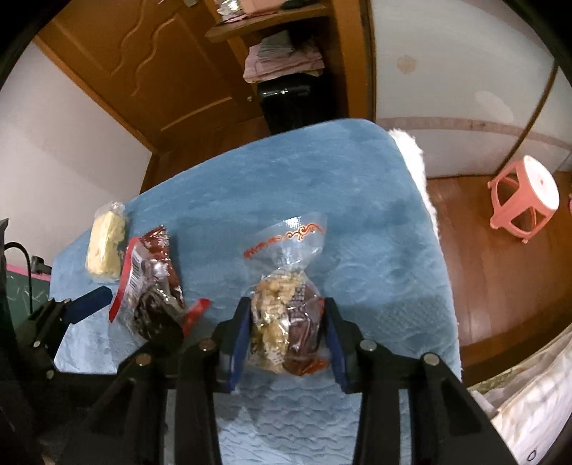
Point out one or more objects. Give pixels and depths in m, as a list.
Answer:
- nut-snack bag (286, 315): 0.098 m

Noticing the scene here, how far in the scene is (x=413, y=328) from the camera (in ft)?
0.351

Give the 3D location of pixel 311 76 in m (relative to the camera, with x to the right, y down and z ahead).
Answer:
(0.084, -0.584, 0.583)

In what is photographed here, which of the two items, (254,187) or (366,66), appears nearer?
(254,187)

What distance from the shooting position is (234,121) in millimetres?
1161

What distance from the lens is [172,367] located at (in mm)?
66

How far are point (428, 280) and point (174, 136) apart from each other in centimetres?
154.3

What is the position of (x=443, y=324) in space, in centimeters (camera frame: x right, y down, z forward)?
(9.5, 4.8, 10.2)

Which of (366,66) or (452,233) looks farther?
(452,233)

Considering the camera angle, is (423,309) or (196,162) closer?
(423,309)

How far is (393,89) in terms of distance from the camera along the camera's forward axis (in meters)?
0.402

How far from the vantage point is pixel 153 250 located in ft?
0.480

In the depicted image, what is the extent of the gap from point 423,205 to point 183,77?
125.1 cm

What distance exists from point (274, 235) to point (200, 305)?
0.084m

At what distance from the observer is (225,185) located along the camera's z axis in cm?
17.2

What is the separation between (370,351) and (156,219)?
207 millimetres

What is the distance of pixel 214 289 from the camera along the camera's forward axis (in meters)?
0.148

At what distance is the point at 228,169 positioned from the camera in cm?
17.7
